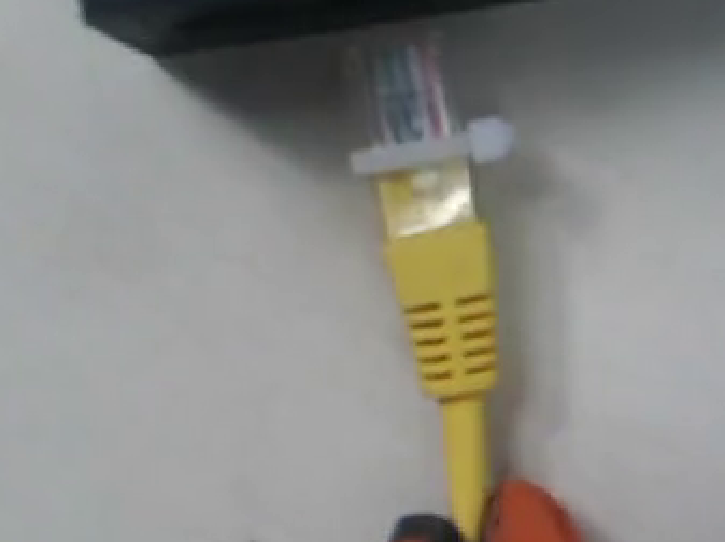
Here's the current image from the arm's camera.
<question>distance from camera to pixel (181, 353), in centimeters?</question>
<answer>13.0</answer>
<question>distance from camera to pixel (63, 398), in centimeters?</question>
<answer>13.1</answer>
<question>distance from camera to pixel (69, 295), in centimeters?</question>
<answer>13.0</answer>
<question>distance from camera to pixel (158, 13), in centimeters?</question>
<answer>10.6</answer>
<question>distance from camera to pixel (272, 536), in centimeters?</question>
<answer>13.0</answer>
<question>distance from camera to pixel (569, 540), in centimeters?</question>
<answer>12.5</answer>
